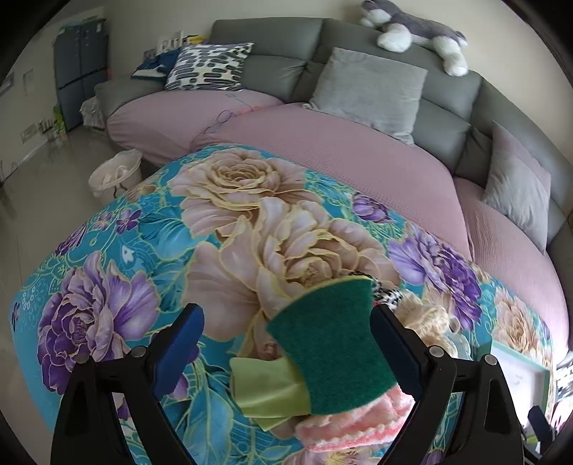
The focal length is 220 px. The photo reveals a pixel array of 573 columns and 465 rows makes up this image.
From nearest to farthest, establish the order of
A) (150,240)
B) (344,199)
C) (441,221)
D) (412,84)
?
1. (150,240)
2. (344,199)
3. (441,221)
4. (412,84)

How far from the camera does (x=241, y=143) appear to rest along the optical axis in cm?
44.9

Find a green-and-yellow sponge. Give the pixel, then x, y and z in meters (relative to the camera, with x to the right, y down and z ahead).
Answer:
(333, 343), at (0.030, 0.061, 0.126)

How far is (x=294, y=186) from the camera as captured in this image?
34.2 cm

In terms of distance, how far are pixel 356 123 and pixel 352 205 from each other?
438 millimetres

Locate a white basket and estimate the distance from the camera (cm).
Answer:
(115, 175), 63.8 cm

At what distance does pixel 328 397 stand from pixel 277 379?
0.044 meters

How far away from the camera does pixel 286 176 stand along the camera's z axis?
35.9 centimetres

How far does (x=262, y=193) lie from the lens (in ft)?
1.042

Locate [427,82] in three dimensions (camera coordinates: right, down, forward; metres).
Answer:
(0.569, -0.656, 0.552)

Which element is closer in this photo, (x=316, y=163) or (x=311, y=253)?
(x=311, y=253)

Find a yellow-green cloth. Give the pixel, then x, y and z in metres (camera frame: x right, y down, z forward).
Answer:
(264,390), at (-0.017, 0.117, 0.151)

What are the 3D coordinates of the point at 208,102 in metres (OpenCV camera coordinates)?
(-0.281, -0.525, 0.644)

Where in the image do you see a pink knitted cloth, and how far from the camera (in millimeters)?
(351, 425), 131 millimeters

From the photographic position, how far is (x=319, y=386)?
12.6 centimetres

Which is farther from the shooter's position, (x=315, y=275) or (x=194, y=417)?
(x=315, y=275)

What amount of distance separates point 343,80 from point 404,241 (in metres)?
0.643

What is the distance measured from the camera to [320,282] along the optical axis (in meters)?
0.241

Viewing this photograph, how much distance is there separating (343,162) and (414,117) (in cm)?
45.1

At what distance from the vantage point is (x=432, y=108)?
59.5 cm

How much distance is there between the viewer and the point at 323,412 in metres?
0.124
